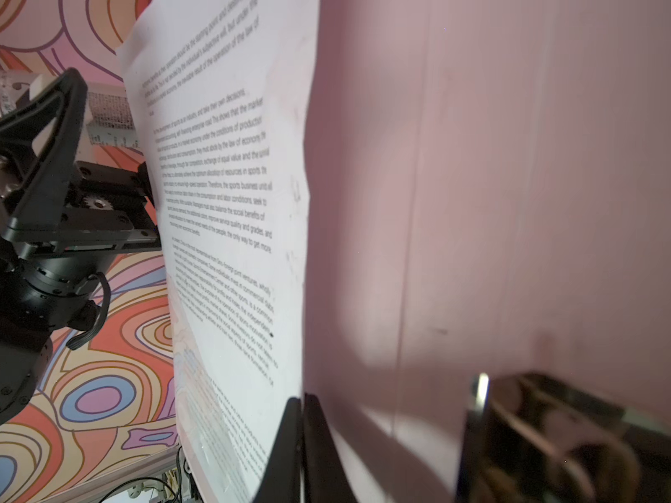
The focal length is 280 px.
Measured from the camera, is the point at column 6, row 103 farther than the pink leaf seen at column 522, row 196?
Yes.
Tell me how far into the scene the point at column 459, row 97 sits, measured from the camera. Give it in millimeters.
55 millimeters.
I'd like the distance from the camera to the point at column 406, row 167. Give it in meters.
0.063 meters.
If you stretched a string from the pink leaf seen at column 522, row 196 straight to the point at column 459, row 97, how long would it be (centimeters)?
2.0 centimeters.
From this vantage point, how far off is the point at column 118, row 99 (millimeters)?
257 millimeters.
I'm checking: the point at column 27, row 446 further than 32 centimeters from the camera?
Yes.
